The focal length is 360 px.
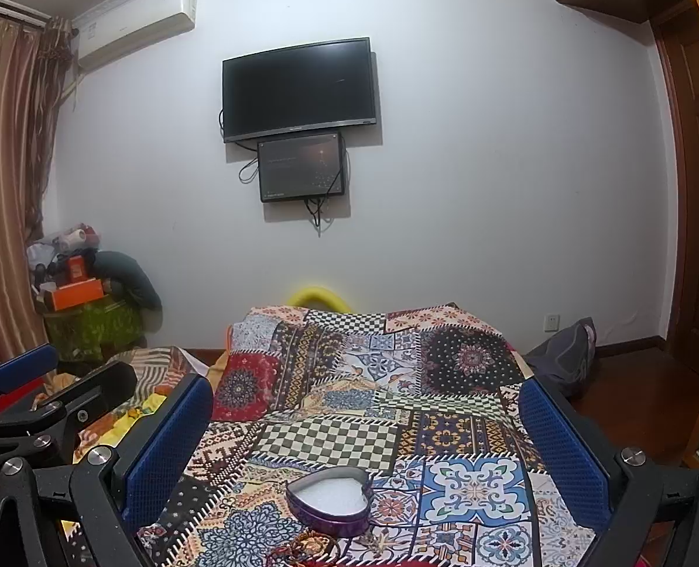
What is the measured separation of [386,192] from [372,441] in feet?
4.26

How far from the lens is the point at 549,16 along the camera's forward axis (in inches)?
51.36

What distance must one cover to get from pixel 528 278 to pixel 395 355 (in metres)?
1.06

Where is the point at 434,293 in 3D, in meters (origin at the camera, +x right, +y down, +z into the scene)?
(0.408, 0.047, 1.707)

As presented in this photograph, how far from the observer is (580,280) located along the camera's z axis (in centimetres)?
162.1

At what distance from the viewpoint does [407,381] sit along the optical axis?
81.3 cm

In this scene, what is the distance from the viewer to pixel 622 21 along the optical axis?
1.23 metres

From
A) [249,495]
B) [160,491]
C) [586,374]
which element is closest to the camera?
[160,491]

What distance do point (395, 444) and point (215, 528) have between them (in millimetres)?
281

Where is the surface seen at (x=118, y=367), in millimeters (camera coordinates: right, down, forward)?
(-104, 38, 135)

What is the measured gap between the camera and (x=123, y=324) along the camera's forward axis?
1.63 metres

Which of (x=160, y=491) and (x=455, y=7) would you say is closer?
(x=160, y=491)

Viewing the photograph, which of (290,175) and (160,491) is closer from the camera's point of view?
(160,491)

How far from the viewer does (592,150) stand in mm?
1456

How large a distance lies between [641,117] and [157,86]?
2.70m

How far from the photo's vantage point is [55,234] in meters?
1.58

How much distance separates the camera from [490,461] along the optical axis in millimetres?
421

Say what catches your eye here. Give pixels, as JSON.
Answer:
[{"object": "tangled bracelet", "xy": [310, 549]}]
